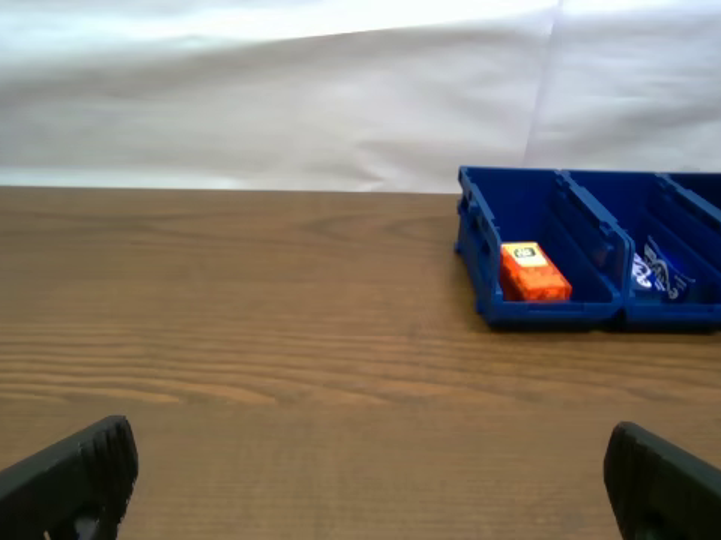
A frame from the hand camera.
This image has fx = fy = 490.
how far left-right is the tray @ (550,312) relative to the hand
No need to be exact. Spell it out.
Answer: right thirteen centimetres
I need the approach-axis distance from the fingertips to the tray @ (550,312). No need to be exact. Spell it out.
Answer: twenty-five centimetres
